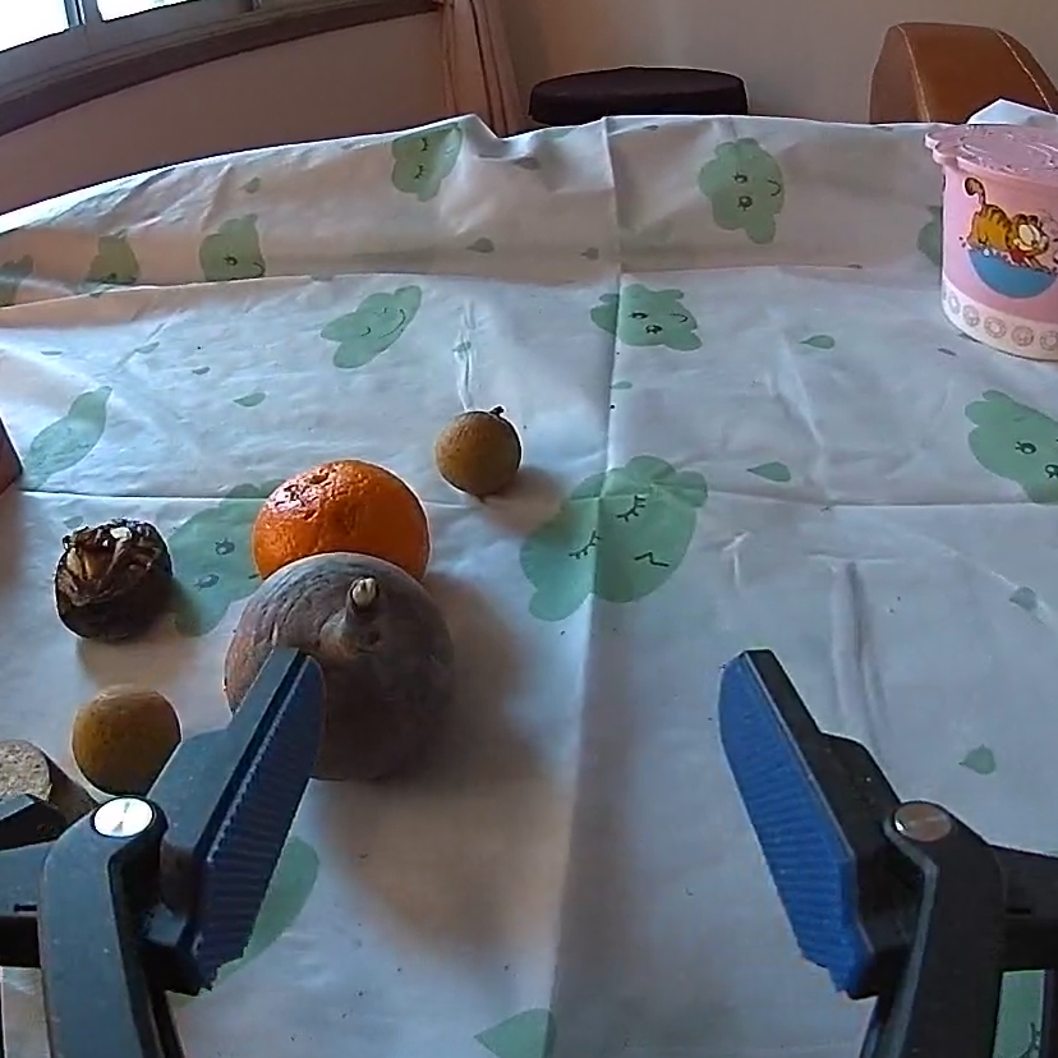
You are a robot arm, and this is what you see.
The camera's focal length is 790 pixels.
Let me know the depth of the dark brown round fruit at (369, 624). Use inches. 5.4
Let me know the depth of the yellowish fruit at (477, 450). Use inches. 9.1
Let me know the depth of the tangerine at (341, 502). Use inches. 7.4
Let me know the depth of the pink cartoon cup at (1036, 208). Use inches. 9.6
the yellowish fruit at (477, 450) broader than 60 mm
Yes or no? No
